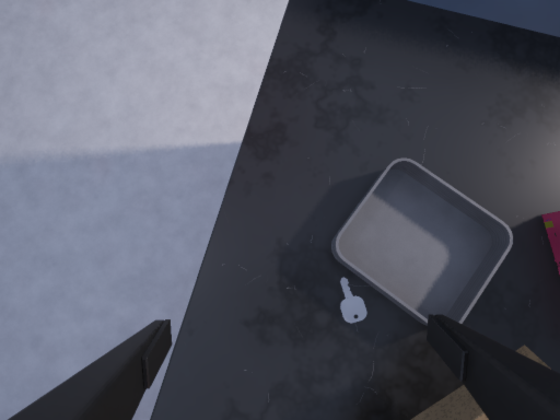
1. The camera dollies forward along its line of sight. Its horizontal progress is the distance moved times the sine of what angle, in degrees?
10°
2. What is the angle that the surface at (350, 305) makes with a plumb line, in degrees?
89°
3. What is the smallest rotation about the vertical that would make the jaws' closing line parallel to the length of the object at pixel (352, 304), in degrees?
74°
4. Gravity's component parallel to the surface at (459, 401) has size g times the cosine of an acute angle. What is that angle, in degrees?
0°
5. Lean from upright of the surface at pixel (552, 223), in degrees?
29°
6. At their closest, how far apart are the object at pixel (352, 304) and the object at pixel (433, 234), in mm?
9 mm
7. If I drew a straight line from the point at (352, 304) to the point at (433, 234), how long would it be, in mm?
102 mm
